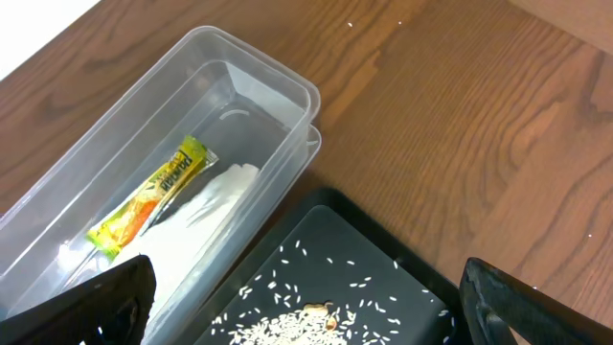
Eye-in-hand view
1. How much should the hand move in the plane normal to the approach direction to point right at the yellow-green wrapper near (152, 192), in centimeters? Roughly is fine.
left 14 centimeters; down 7 centimeters
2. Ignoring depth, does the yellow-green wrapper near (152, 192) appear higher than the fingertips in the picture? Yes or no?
yes
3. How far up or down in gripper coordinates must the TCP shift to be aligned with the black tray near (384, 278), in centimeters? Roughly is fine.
down 14 centimeters
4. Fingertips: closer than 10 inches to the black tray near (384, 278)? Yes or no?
yes
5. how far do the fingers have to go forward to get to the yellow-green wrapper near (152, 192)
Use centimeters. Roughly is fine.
roughly 19 centimeters
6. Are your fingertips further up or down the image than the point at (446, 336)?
up
